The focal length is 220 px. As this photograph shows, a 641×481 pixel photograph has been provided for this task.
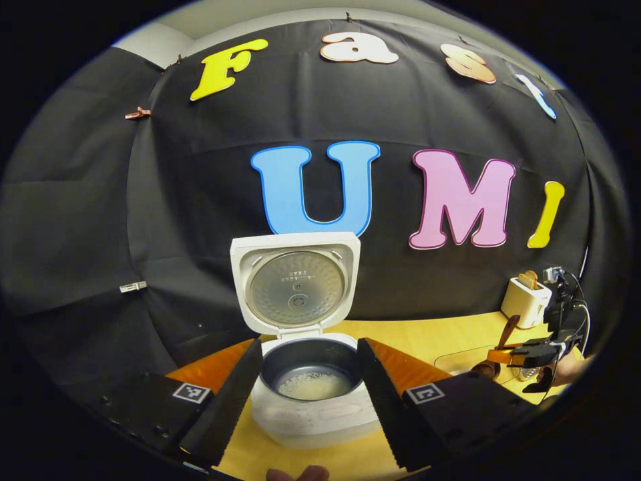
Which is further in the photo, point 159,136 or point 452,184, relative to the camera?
point 159,136

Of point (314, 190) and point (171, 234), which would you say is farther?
point (171, 234)

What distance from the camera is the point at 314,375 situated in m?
0.414

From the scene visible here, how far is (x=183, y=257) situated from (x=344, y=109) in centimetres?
74.5

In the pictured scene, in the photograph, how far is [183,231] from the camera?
2.078 feet

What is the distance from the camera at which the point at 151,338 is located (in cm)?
50.3

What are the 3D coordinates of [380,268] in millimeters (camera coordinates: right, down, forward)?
(180, 95, 612)

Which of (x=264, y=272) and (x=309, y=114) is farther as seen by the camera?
(x=309, y=114)

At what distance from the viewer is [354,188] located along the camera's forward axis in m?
0.524

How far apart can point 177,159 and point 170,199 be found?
0.158m

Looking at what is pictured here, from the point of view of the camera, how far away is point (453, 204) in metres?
0.495

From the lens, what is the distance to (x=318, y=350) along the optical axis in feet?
1.422

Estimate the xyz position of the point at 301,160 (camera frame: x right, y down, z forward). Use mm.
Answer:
(-47, -235, 518)

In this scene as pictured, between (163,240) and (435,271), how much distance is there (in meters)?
0.910

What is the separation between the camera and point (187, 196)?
1.957 feet

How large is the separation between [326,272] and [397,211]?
27.7 cm

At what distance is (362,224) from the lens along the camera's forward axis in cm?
55.6

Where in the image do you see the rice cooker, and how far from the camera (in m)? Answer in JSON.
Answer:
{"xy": [314, 394], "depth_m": 0.351}
